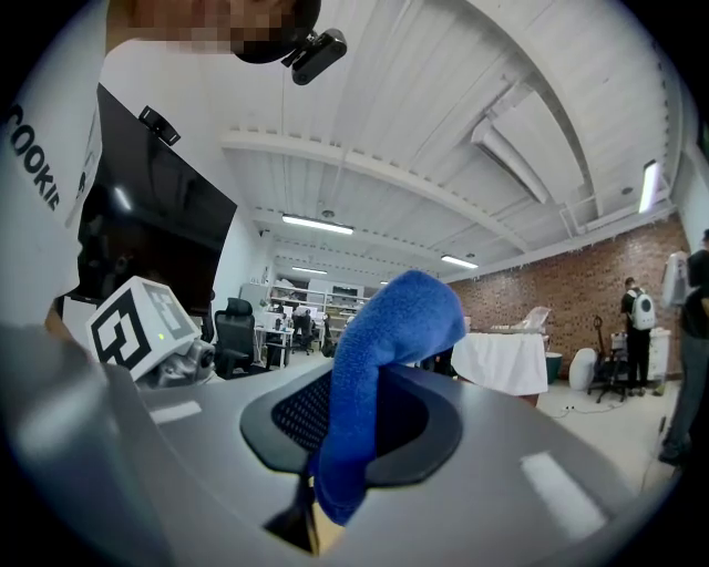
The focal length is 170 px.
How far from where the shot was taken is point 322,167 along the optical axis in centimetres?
189.5

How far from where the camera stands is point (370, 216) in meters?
2.872

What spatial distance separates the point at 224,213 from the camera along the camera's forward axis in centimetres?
79.6

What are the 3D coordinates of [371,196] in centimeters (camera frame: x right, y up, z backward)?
(23.5, 124.6, -236.9)

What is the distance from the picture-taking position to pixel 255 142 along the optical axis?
1.332m

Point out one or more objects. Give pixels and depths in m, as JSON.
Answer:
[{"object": "cloth", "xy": [382, 356], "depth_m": 0.078}]

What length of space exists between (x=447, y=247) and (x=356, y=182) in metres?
2.612

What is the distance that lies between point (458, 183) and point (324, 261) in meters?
3.572

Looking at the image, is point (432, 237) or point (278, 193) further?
point (432, 237)

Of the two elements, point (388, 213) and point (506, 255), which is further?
point (506, 255)

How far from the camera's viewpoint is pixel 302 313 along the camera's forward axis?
13.785 ft

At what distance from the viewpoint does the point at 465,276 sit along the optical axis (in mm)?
4273

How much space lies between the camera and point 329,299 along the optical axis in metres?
4.455

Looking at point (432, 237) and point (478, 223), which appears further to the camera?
point (432, 237)

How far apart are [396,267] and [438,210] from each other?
246.3cm

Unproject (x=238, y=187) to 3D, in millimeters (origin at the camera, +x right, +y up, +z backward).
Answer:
(-1800, 1406, -2074)

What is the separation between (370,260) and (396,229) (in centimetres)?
154.2

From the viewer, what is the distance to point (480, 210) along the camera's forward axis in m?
2.188
